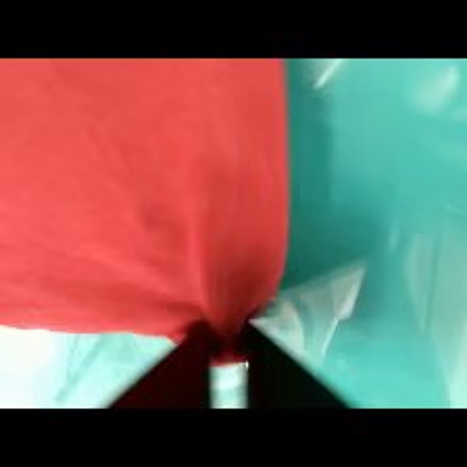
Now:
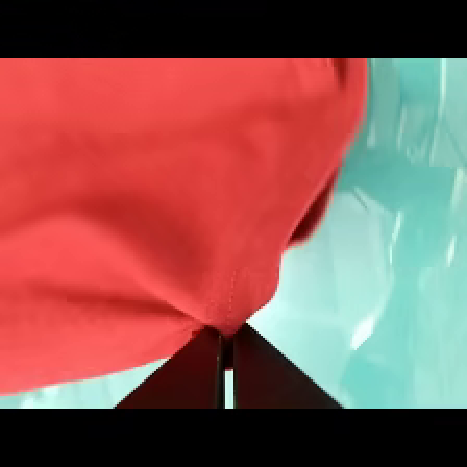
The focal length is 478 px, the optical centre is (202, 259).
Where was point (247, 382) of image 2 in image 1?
on the gripper
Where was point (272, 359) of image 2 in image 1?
on the gripper
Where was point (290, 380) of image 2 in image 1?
on the gripper
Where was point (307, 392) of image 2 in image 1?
on the gripper
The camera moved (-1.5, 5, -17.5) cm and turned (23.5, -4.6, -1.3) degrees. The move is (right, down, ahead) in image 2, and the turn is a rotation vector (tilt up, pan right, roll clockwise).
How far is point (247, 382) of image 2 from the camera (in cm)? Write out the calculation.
Same point in image 1: it moves with the camera, so can't triangulate
Estimated depth ≈ 12.2 cm
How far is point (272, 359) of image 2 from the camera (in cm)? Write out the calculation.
Same point in image 1: it moves with the camera, so can't triangulate
Estimated depth ≈ 13.0 cm
